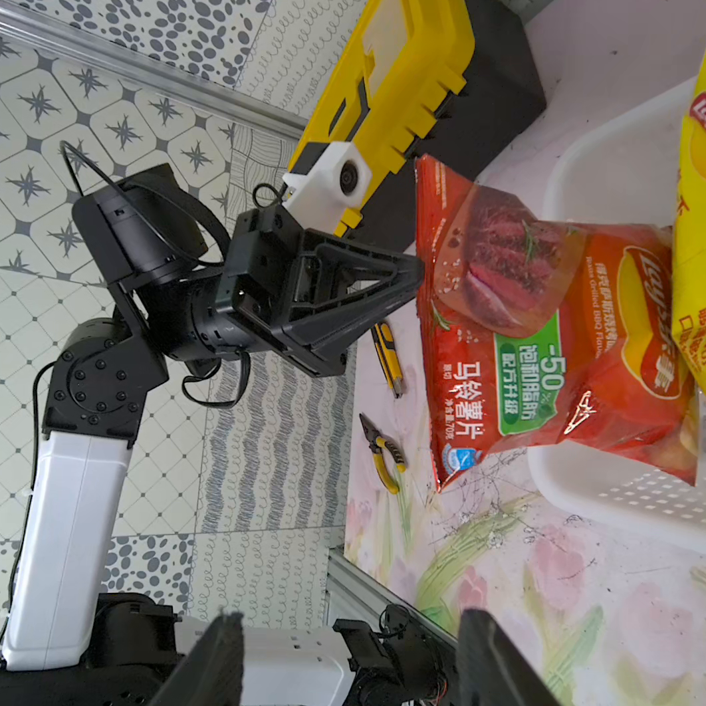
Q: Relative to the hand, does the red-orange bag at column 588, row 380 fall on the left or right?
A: Right.
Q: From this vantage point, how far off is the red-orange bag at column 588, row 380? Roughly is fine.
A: 0.24 m.
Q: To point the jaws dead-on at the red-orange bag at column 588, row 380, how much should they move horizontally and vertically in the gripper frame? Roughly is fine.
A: Right 0.13 m; down 0.02 m.
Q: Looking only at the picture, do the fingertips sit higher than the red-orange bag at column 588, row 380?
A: No.
